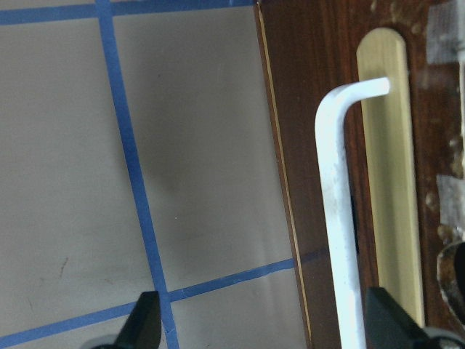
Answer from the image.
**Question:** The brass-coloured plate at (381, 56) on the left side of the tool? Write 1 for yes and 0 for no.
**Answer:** 0

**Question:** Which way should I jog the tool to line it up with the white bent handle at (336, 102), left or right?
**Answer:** Right

